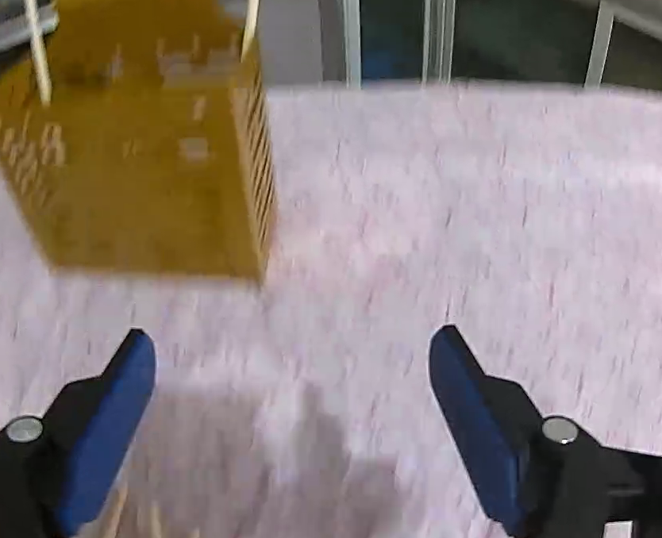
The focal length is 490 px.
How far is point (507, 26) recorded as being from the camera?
1095mm

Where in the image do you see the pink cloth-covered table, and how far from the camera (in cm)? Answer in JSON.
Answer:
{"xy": [567, 252], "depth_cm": 29.1}

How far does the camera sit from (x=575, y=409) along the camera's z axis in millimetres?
220

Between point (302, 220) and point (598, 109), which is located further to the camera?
point (598, 109)

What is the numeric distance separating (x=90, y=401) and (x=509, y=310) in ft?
0.763

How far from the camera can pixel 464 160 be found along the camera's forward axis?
354 mm

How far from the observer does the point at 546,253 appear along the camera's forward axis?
29.2cm

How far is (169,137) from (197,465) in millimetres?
154

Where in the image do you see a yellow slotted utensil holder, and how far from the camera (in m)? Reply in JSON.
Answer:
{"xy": [145, 167], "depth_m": 0.225}

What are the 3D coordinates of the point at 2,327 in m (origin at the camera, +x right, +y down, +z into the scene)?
(-0.204, 0.044, 0.257)

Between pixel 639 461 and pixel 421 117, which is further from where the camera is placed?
pixel 421 117

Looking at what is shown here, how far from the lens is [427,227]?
31.2cm

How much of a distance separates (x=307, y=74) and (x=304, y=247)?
1.048m

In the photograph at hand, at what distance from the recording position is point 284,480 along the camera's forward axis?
0.207 metres

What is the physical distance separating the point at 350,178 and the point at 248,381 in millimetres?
170

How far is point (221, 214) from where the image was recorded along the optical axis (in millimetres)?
247

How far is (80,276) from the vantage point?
0.288 m

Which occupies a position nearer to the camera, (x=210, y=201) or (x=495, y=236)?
(x=210, y=201)

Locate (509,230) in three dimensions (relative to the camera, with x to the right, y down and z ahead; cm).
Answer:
(11.8, -2.3, 30.5)
